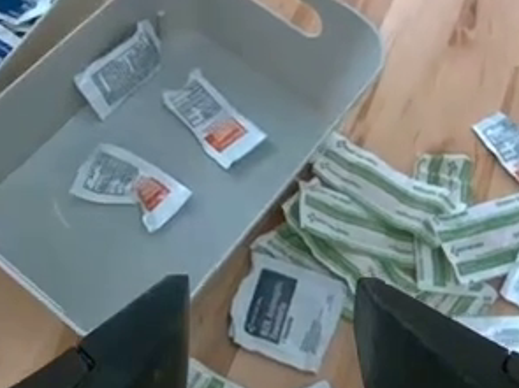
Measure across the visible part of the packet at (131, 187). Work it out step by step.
Actual size ≈ 5.5 cm
Edge pixels: (83, 164), (178, 210)
Size in pixels = √((178 - 83)² + (210 - 164)²) = 106 px
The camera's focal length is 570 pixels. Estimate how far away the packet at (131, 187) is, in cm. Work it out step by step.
Distance = focal length × actual size / size in pixels = 570 × 5.5 / 106 = 29.6 cm
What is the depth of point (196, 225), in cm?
30.8
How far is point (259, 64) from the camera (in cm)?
33.8
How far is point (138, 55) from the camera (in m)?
0.324
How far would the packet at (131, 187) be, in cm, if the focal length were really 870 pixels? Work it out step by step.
Distance = focal length × actual size / size in pixels = 870 × 5.5 / 106 = 45.1 cm
